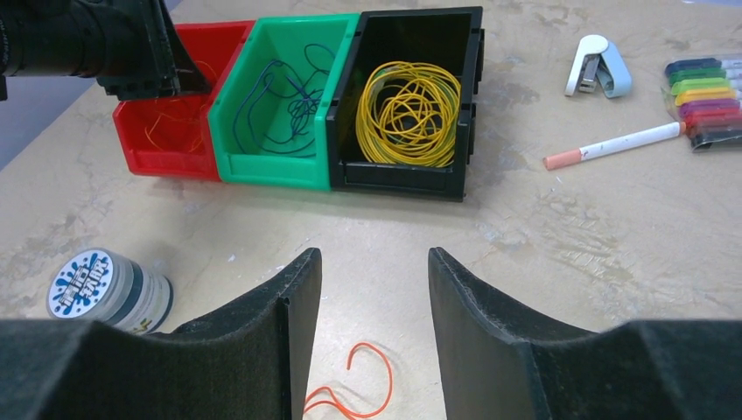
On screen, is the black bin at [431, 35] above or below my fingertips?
above
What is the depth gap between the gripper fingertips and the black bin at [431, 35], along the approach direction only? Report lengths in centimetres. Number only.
29.6
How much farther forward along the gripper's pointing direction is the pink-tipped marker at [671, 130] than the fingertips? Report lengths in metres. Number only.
0.184
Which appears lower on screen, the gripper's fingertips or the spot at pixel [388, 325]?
the spot at pixel [388, 325]
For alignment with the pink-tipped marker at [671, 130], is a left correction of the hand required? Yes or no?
no
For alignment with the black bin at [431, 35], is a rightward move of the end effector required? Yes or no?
yes
